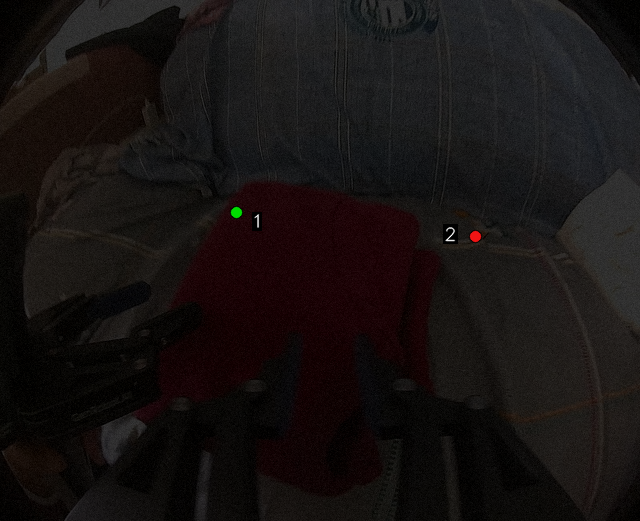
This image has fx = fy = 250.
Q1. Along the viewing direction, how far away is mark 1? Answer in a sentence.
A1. I'd estimate 8.7 inches.

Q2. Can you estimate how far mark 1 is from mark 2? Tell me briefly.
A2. Estimated: 10.5 inches.

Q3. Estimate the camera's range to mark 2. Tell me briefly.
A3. Maybe 10.0 inches.

